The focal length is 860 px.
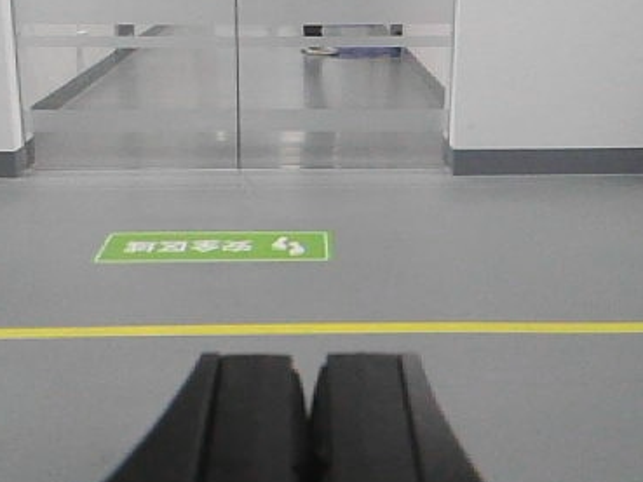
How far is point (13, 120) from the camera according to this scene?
3.593m

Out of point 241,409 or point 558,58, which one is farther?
point 558,58

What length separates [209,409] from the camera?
112 millimetres

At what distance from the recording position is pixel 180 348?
7.192ft

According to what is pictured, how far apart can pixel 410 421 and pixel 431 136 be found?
3.702m

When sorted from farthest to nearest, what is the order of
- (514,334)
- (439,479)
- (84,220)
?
(84,220) > (514,334) > (439,479)

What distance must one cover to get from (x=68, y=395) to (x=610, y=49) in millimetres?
2646

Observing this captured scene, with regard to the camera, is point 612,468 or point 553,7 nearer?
point 612,468

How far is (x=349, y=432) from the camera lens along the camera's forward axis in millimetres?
108

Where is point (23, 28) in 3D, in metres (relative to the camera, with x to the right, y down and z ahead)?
(-1.264, -0.901, 3.544)

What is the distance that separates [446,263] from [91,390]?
1224mm

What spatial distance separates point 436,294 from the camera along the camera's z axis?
8.242 ft

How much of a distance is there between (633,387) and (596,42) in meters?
1.950

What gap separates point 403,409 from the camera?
0.114 m

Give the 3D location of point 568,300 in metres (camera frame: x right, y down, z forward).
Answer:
(0.704, 0.166, 2.495)

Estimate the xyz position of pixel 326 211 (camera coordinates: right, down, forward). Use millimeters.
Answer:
(21, -111, 3206)

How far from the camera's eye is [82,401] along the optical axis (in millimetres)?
1952

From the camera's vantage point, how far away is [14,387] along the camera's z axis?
2006 mm

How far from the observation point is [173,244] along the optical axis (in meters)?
2.880

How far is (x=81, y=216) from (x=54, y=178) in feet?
1.840

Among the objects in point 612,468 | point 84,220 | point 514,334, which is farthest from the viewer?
point 84,220

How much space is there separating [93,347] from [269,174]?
62.69 inches

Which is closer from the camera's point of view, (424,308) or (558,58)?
(424,308)
